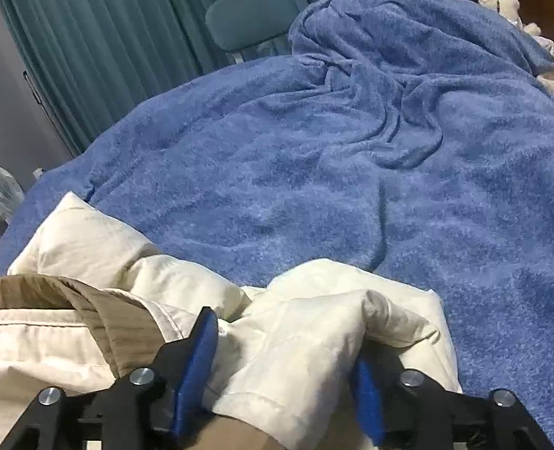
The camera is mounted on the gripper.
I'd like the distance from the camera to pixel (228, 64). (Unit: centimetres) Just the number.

194.5

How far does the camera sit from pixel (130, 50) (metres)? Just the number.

1.801

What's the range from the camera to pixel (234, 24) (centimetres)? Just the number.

107.6

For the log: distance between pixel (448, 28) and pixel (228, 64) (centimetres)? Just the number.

174.6

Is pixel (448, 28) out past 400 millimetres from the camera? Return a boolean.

True

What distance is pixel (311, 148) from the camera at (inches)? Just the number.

18.3

